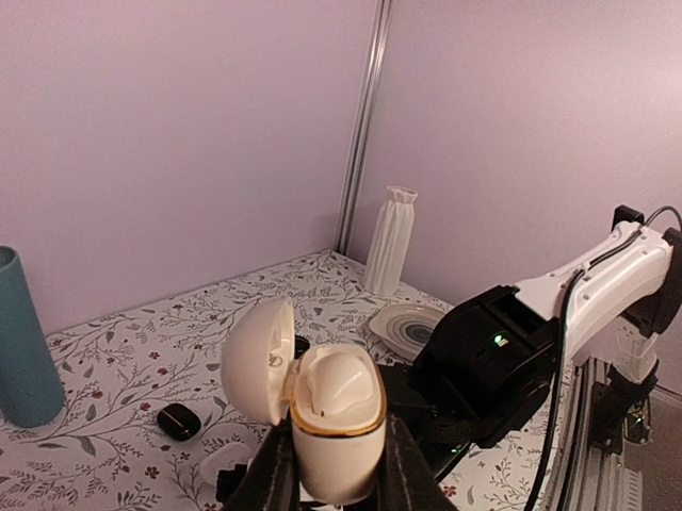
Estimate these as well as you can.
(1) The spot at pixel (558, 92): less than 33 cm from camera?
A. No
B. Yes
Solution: A
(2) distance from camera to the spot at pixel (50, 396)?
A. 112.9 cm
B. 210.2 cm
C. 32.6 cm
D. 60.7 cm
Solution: C
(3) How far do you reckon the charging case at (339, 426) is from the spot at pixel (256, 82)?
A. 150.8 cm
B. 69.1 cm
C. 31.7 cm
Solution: B
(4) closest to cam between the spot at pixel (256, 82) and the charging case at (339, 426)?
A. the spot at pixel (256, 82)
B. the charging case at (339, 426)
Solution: B
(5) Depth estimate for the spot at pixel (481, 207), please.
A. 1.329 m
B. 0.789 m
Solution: B
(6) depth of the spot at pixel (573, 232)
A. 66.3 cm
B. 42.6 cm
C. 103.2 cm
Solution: A
